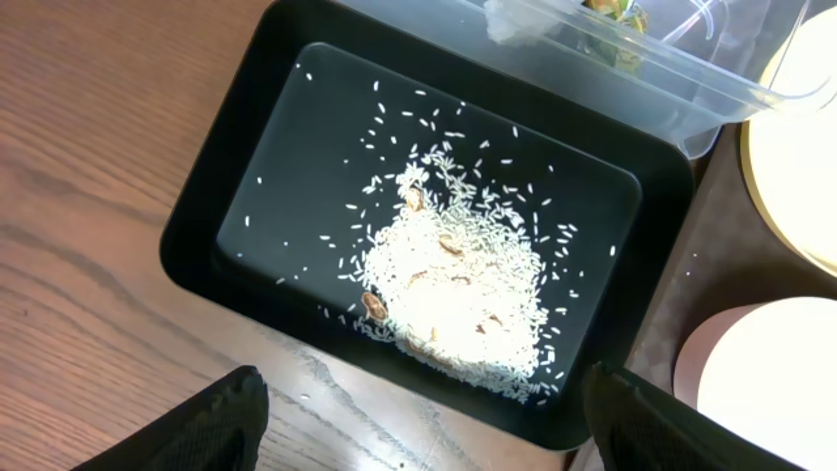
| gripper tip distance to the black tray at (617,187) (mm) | 236 |
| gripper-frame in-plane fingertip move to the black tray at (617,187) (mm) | 130 right, then 22 down |
